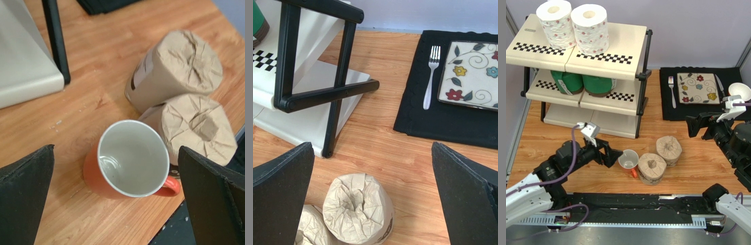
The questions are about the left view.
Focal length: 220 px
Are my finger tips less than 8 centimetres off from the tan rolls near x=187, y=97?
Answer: no
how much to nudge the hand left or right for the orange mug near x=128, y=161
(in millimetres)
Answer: Probably 16 millimetres right.
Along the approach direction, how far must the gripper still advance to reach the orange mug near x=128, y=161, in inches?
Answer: Approximately 2.9 inches.
